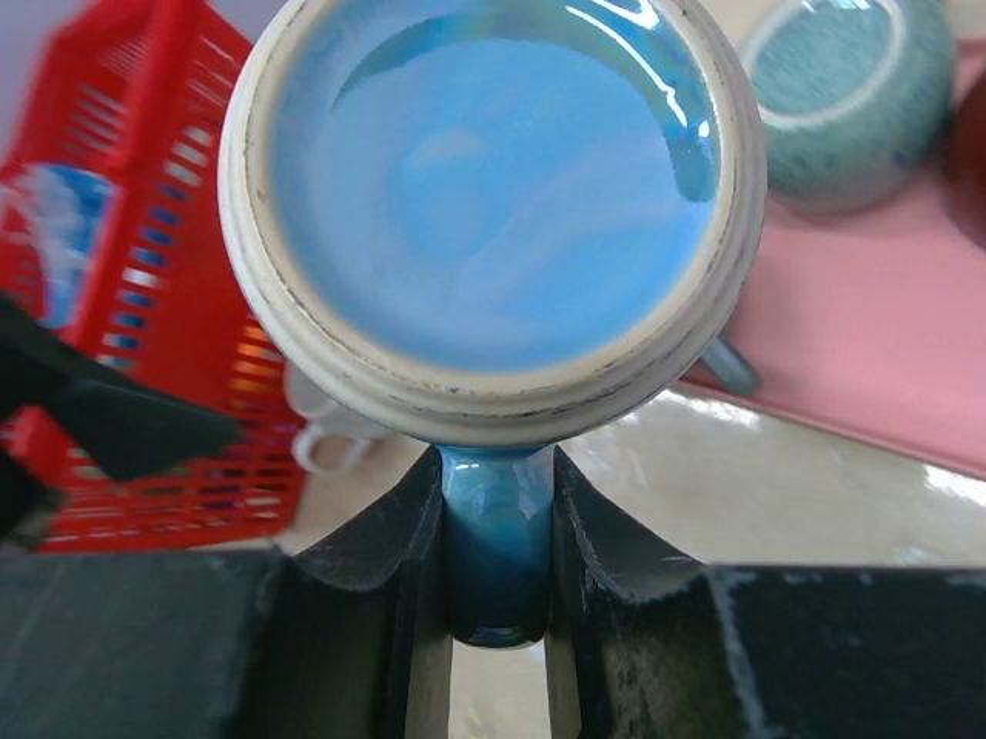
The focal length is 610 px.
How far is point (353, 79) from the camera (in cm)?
8.1
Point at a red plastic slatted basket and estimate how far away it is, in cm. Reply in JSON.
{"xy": [100, 83], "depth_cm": 61.1}
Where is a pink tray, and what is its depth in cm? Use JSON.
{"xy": [860, 316], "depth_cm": 32.8}
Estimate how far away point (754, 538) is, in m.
0.339
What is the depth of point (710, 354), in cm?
30.6
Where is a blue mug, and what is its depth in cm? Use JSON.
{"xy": [490, 203], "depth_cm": 7.9}
